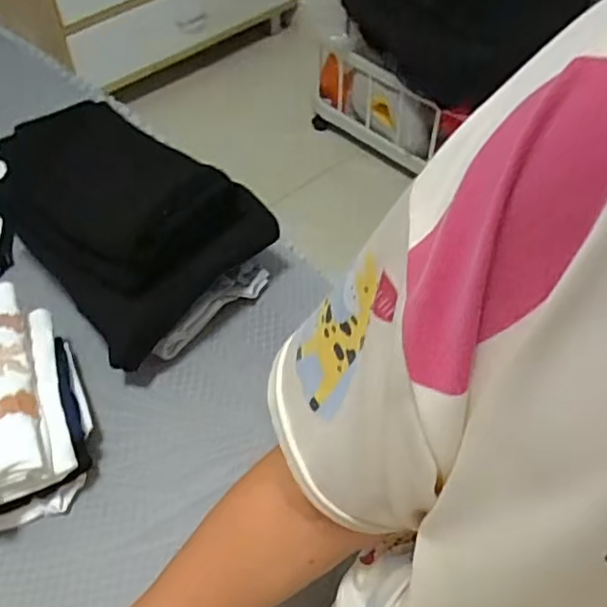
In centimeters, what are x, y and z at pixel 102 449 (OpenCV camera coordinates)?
(-21.2, 15.4, 58.9)

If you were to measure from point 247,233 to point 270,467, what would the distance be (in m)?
0.344

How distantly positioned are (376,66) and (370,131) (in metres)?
0.210

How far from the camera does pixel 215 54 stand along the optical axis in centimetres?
208.1

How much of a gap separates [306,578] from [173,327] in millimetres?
369

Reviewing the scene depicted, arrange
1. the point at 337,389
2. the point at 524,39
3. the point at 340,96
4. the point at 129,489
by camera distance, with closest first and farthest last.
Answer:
the point at 337,389
the point at 129,489
the point at 524,39
the point at 340,96

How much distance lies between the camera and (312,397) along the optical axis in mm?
327

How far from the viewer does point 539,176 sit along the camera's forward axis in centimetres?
18.2

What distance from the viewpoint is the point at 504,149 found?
0.635 ft

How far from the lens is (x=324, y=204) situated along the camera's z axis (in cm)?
157.6

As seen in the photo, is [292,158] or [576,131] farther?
[292,158]

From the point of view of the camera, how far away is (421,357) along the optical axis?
21.9 cm

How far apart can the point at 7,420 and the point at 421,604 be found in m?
0.396

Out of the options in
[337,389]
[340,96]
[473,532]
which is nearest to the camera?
[473,532]

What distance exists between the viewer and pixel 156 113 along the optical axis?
169.8cm

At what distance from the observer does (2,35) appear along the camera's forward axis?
1.105 meters

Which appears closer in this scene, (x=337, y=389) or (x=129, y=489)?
(x=337, y=389)

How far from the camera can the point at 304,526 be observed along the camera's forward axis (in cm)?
36.1

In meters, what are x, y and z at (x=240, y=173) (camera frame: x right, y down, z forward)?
(-0.194, -0.363, 1.817)

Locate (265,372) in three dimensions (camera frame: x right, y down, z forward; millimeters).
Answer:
(-44, 80, 660)

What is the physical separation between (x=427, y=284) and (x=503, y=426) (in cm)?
5.7

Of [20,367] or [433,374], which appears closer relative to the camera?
[433,374]

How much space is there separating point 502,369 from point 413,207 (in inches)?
2.67
